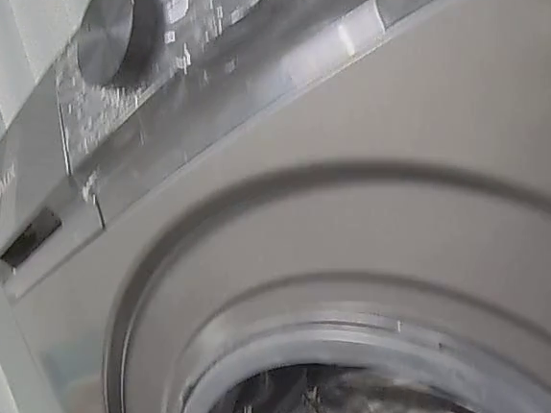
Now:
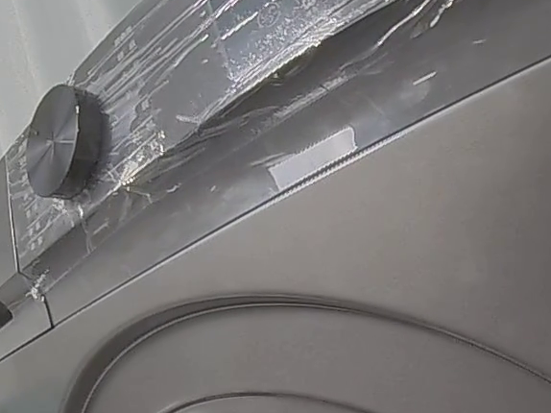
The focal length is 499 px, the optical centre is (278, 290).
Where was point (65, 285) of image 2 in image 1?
[118, 181]
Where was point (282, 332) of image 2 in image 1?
[342, 206]
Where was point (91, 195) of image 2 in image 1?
[146, 83]
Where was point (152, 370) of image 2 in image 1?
[205, 261]
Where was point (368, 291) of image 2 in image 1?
[431, 152]
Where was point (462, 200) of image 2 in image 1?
[526, 52]
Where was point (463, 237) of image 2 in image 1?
[528, 90]
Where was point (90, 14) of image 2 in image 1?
out of view
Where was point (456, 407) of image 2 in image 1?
[521, 273]
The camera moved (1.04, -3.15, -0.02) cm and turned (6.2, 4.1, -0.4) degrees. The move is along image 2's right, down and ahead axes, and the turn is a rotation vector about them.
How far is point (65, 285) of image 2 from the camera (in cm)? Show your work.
Same point in image 1: (118, 181)
Lens distortion: too large to triangulate
Depth by eye ≈ 27.8 cm
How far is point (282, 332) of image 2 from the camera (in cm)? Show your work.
Same point in image 1: (342, 206)
Lens distortion: small
With the camera's turn undone = (342, 206) rotated by (-6.2, -4.1, 0.4) degrees = (306, 261)
Shift in y = 261 - 332 = -71 px
Pixels from centre = 261 - 290 = -29 px
Depth = (focal length * move down - pixels from centre * move ahead) / shift = (499 * (-3.15) - (-29) * (-0.02)) / (-71) = (-1571.85 - 0.58) / (-71) = -1572.43 / (-71) = 22.1 cm
